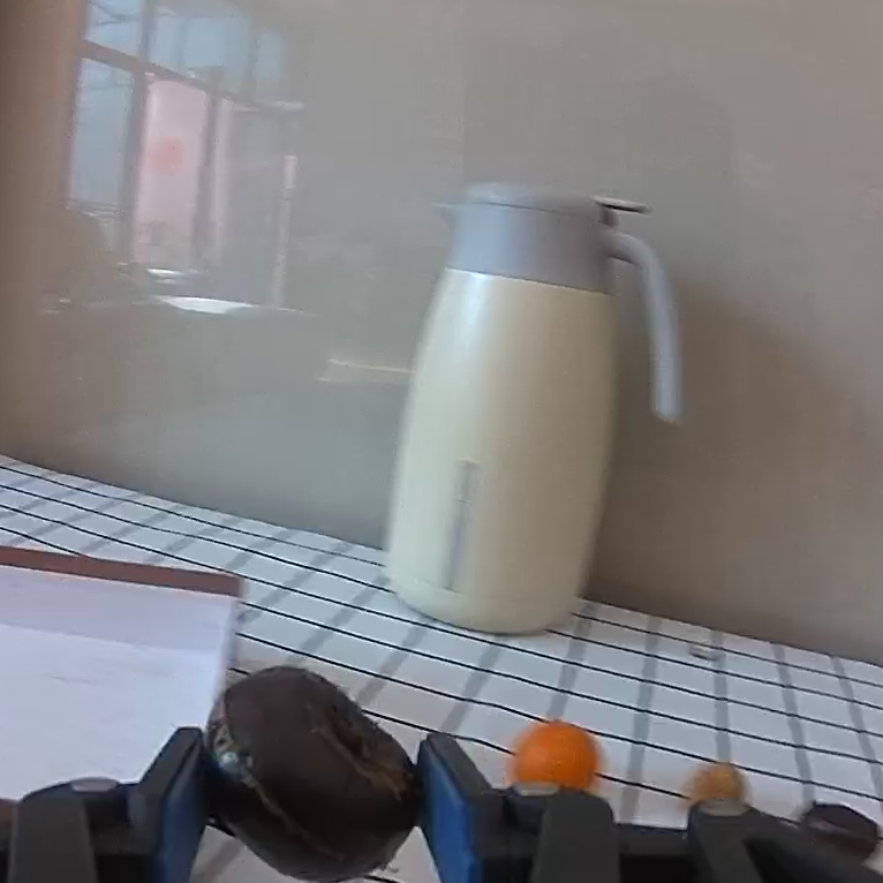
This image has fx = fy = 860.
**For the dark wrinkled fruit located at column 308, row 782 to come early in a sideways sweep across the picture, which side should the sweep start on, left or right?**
Left

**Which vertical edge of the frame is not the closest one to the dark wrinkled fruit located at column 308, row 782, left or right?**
Right

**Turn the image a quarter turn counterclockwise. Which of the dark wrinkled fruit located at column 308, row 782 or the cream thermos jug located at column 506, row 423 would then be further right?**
The dark wrinkled fruit

